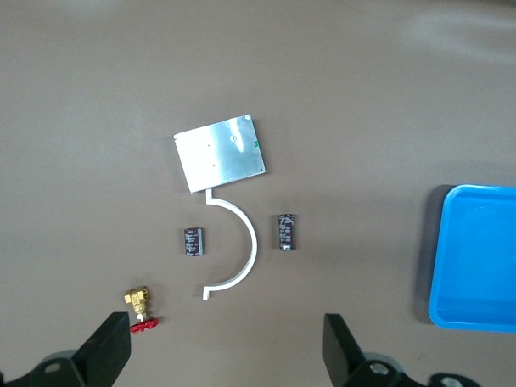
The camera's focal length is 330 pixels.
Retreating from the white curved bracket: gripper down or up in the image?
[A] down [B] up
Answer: A
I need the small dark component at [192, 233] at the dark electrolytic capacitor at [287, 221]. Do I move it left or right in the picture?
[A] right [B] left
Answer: A
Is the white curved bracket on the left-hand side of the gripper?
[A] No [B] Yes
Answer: B
